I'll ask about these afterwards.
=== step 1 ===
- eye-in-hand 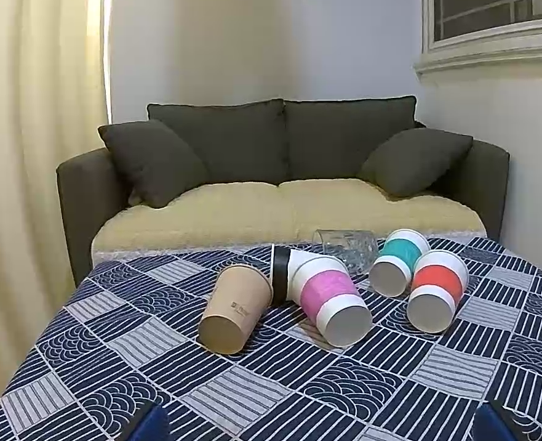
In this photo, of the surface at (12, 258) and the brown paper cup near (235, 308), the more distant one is the surface at (12, 258).
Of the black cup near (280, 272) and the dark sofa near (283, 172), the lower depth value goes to the black cup.
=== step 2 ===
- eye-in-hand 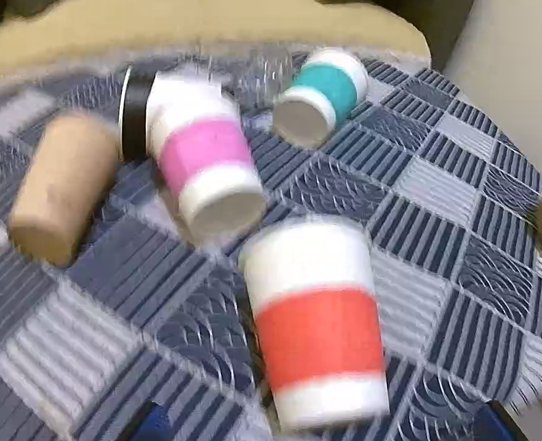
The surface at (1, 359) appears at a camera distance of 18.1 cm.
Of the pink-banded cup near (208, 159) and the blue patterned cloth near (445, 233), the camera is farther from the blue patterned cloth.
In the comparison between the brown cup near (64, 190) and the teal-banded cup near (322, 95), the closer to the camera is the brown cup.
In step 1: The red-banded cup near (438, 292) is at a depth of 37.5 cm.
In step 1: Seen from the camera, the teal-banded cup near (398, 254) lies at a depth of 48.0 cm.
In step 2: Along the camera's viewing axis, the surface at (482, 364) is 21.0 cm out.
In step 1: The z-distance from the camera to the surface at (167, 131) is 128.4 cm.
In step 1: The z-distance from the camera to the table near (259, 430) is 26.3 cm.
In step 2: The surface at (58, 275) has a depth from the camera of 23.0 cm.
